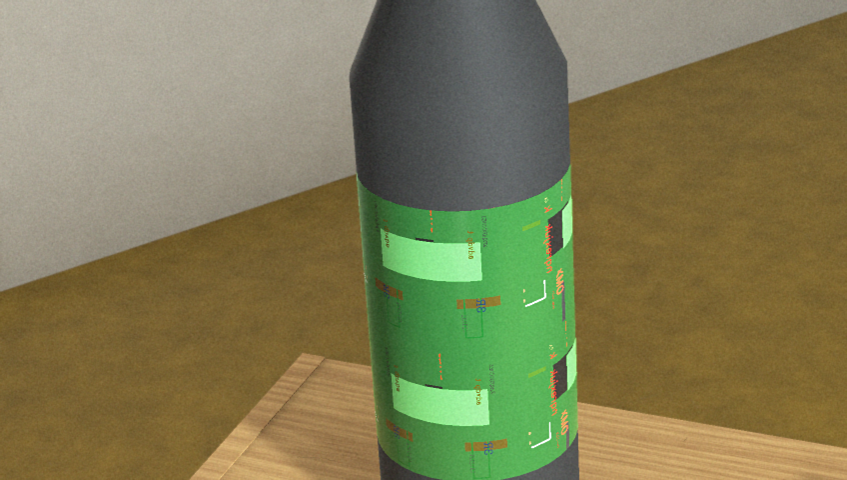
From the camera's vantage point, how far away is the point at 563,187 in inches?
30.46

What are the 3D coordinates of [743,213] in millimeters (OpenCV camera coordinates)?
(598, -49, 4142)

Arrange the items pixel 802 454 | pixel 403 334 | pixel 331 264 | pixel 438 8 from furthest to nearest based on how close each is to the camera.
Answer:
pixel 331 264 → pixel 802 454 → pixel 403 334 → pixel 438 8

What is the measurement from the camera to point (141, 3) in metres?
3.98

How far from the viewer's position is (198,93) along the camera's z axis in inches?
162.00

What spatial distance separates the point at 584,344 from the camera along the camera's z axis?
3749mm

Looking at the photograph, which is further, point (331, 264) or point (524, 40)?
point (331, 264)

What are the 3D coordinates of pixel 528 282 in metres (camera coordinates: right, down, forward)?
(0.037, 0.015, 0.772)

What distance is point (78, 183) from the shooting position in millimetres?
4043

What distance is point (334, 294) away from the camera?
395.4 cm

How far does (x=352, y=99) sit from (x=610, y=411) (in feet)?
0.71

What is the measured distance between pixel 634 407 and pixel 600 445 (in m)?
2.69

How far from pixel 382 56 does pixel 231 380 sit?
299.4cm

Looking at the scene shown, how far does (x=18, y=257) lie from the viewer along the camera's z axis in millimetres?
4030

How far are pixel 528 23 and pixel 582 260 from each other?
10.760ft

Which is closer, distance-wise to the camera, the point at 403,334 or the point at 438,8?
the point at 438,8

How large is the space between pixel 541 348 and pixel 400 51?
0.12 meters

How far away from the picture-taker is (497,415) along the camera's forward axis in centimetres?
79.1

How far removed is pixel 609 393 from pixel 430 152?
2891 millimetres

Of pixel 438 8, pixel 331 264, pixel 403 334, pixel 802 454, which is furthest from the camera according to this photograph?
pixel 331 264

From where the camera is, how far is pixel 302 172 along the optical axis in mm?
4313

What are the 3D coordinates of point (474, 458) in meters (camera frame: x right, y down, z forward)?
(0.019, 0.079, 0.799)
